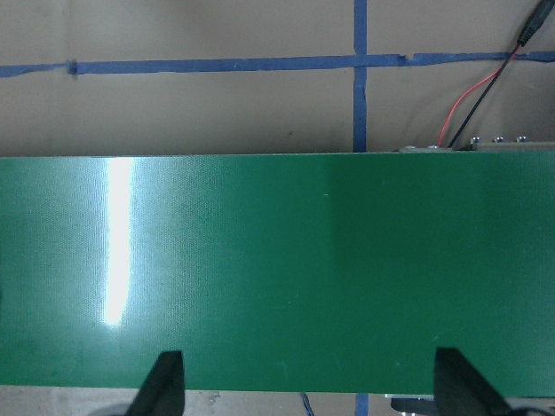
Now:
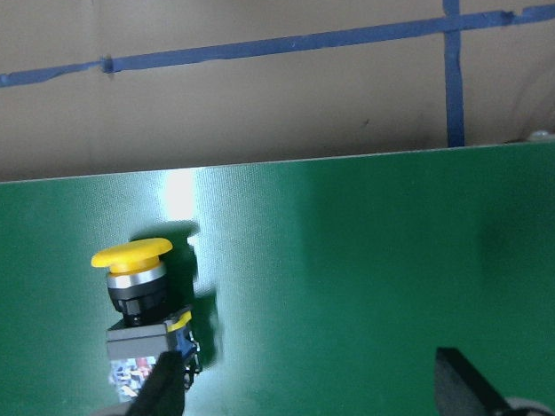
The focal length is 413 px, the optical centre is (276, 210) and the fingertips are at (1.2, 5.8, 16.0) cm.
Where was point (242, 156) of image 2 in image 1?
[189, 154]
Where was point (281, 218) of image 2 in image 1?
[225, 203]
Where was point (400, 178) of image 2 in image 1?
[321, 174]
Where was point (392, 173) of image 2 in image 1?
[315, 169]
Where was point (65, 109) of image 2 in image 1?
[30, 102]
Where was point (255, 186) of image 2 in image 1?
[199, 175]
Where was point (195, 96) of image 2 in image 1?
[149, 101]
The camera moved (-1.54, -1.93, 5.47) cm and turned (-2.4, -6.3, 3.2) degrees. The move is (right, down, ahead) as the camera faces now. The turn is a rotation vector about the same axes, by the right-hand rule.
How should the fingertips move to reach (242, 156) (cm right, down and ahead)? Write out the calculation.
Match in image 1: (189, 154)
Lens distortion: small
Corrected for the turn = (189, 154) rotated by (2.4, 6.3, -3.2) degrees = (232, 141)
Parallax in y = 141 − 156 = -15 px
Pixels from centre = 141 − 210 = -69 px
Depth = (focal length × move down − pixels from centre × move ahead) ÷ parallax = (413 × (-1.93) − (-69) × 5.47) ÷ (-15) = (-797.09 − (-377.43)) ÷ (-15) = -419.66 ÷ (-15) = 28.0 cm
Right of the camera = (x − centre x) × depth ÷ focal length = (242 − 276) × 28.0 ÷ 413 = -2.3 cm
Down from the camera = (y − centre y) × depth ÷ focal length = (156 − 210) × 28.0 ÷ 413 = -3.7 cm
From the fingertips = (right, down, depth) − fingertips = (-2.3, -3.7, 28.0) − (1.2, 5.8, 16.0) = (-3.5, -9.5, 12.0) cm
If I closed now, would that point be between the fingertips? no
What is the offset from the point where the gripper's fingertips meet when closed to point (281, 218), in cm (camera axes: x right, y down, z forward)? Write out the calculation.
Match in image 1: (225, 203)
Lens distortion: small
Corrected for the turn = (225, 203) rotated by (2.4, 6.3, -3.2) degrees = (270, 187)
Parallax in y = 187 − 218 = -31 px
Pixels from centre = 187 − 210 = -23 px
Depth = (focal length × move down − pixels from centre × move ahead) ÷ parallax = (413 × (-1.93) − (-23) × 5.47) ÷ (-31) = (-797.09 − (-125.81)) ÷ (-31) = -671.28 ÷ (-31) = 21.7 cm
Right of the camera = (x − centre x) × depth ÷ focal length = (281 − 276) × 21.7 ÷ 413 = 0.3 cm
Down from the camera = (y − centre y) × depth ÷ focal length = (218 − 210) × 21.7 ÷ 413 = 0.4 cm
From the fingertips = (right, down, depth) − fingertips = (0.3, 0.4, 21.7) − (1.2, 5.8, 16.0) = (-0.9, -5.4, 5.7) cm
If I closed now, would that point be between the fingertips? no
